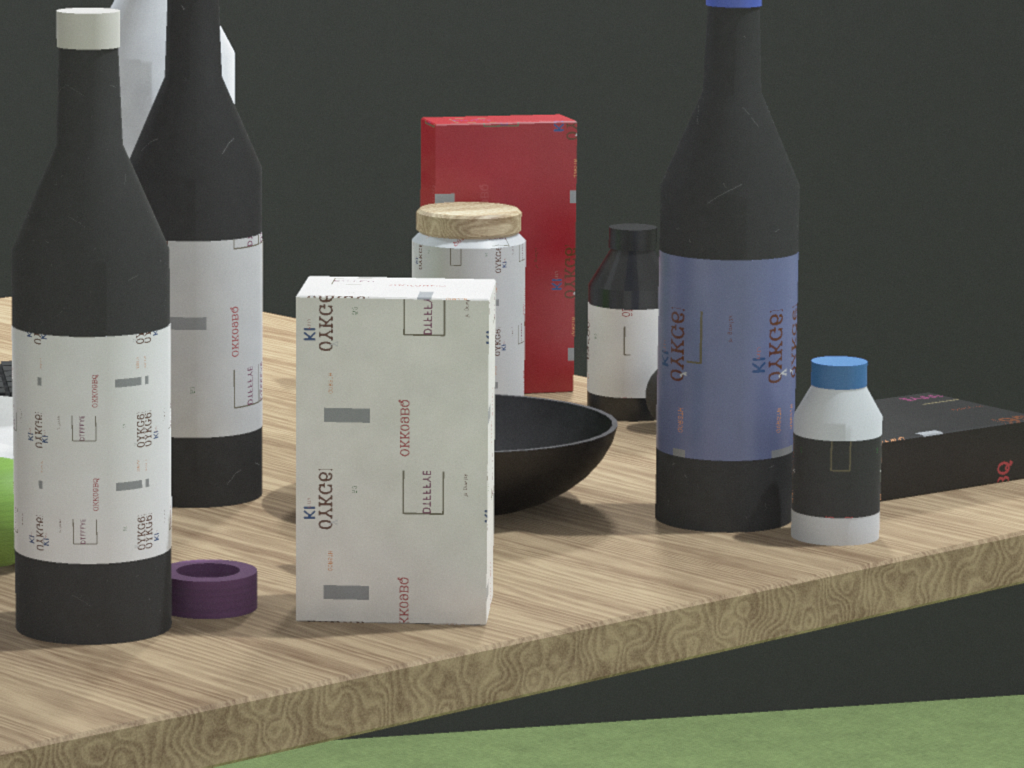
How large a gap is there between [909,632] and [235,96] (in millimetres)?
1127

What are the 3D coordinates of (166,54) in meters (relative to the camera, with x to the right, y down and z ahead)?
(-0.191, -0.182, 2.199)

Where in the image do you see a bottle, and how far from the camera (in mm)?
(624, 324), 2462 mm

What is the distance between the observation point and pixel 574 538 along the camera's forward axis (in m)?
2.146

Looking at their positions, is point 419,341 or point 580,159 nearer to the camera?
point 419,341

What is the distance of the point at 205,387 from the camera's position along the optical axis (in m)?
2.201

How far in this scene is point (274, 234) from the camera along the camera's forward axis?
15.629 feet

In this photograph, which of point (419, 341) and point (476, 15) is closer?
point (419, 341)

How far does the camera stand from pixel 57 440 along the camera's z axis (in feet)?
6.202

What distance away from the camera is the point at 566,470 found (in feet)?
7.125

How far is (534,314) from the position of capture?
255.3cm

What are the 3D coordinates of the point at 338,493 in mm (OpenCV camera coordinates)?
(-85, 54, 1943)

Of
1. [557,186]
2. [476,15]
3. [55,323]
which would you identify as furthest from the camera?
[476,15]

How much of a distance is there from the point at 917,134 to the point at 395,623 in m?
3.095

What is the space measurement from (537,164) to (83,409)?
2.307 ft

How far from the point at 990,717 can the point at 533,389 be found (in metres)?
2.577

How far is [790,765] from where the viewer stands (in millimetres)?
4808

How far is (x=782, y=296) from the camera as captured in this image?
2153 mm
